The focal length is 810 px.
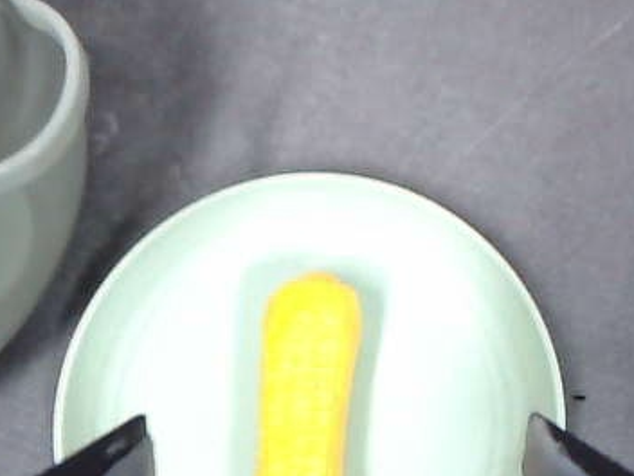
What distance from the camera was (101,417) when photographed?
0.333 m

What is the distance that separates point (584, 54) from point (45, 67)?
25.1 cm

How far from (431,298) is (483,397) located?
0.048 metres

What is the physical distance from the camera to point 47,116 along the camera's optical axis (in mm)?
290

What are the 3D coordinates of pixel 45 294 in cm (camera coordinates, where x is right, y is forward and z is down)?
(-12.2, 36.9, 2.6)

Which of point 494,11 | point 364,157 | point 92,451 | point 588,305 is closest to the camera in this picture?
point 92,451

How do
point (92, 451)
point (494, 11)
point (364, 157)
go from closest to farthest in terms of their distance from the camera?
point (92, 451), point (364, 157), point (494, 11)

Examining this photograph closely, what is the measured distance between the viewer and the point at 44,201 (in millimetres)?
312

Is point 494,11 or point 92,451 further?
point 494,11

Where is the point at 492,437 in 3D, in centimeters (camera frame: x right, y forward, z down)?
(7.2, 32.8, 8.2)

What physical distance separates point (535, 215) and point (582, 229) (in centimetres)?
2.2

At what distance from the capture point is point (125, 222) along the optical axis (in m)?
0.379

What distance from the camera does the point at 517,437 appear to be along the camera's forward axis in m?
0.324

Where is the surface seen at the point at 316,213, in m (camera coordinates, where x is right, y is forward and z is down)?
(0.000, 0.358, -0.011)

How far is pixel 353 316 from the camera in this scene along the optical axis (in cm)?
32.4

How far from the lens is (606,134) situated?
381 millimetres

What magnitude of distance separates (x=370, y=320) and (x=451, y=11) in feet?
0.546

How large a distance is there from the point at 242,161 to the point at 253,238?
4.7 cm

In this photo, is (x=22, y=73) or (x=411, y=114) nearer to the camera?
(x=22, y=73)

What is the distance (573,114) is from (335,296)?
155mm

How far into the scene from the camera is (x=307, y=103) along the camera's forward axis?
1.303ft

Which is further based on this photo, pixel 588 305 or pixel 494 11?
pixel 494 11

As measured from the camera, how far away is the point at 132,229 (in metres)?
0.378
